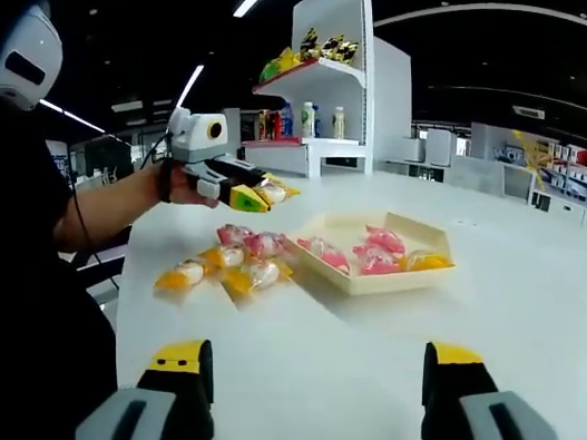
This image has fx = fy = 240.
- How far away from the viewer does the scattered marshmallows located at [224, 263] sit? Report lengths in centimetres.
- 26.3 cm.
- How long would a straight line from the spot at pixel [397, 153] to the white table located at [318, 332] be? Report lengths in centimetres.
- About 283.1 cm apart.
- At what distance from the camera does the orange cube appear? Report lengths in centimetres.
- I can't find the orange cube in this picture.
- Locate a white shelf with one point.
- [318, 76]
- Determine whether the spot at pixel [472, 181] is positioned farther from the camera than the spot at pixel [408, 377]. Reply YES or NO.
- YES
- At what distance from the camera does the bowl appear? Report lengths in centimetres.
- That's 19.6 cm.
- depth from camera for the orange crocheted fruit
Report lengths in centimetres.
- I can't find the orange crocheted fruit in this picture.
